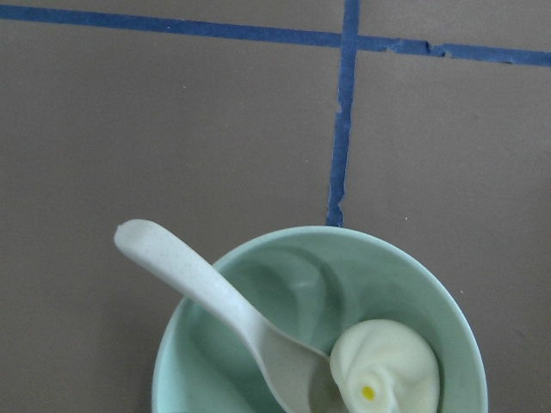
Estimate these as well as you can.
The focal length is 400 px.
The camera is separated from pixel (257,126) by 0.240 m.
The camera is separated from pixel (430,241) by 0.227 m.
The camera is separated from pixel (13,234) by 0.231 m.
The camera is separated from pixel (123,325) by 0.222 m.
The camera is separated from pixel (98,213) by 0.233 m.
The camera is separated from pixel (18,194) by 0.235 m.
